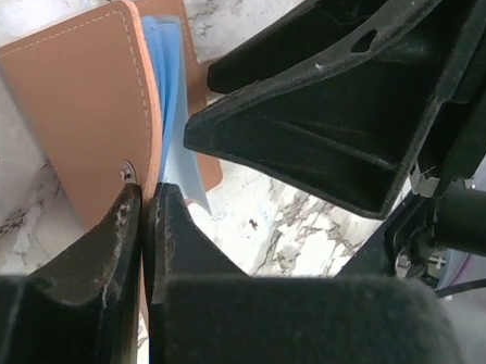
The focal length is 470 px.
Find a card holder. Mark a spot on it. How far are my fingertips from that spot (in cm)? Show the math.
Where the fingertips would meet: pixel (152, 194), depth ≈ 14.9 cm
Card holder: pixel (76, 70), depth ≈ 13.9 cm
Ahead = object depth - fingertip depth = 13.9 - 14.9 = -1.0 cm
Right of the fingertips ≈ -2.2 cm
Down from the fingertips ≈ -3.8 cm
Straight-line distance = √(ahead² + right² + down²) = √((-1.0)² + (-2.2)² + (-3.8)²) = 4.5 cm
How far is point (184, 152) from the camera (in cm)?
19.3
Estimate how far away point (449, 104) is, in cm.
15.6
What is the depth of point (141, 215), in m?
0.121
